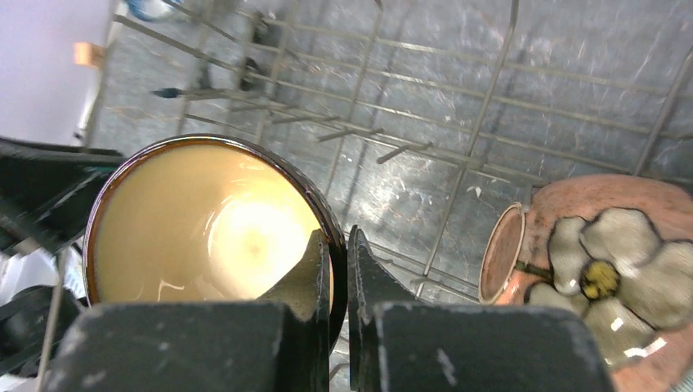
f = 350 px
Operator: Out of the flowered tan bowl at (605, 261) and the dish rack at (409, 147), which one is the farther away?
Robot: The dish rack
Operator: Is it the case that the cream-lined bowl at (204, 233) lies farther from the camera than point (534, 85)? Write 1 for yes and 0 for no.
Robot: 0
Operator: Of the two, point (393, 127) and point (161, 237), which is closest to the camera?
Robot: Point (161, 237)
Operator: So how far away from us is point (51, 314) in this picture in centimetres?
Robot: 37.3 cm
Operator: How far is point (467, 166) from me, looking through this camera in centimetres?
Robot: 30.9 cm
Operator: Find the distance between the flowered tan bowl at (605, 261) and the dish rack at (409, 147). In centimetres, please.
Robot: 19.5 cm
